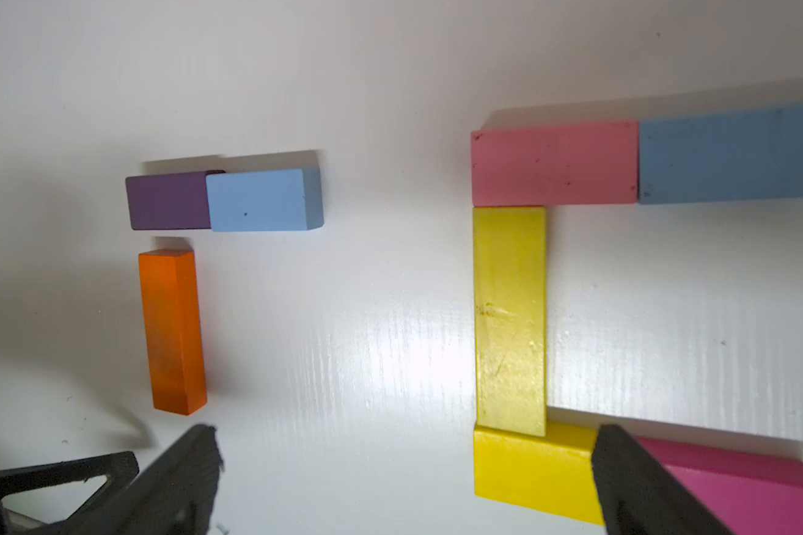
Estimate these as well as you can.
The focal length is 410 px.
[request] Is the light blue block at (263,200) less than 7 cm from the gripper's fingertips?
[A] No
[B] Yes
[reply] A
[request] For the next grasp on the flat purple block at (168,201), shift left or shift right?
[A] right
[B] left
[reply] B
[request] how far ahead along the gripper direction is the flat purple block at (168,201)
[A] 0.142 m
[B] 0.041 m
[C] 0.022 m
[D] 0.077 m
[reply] A
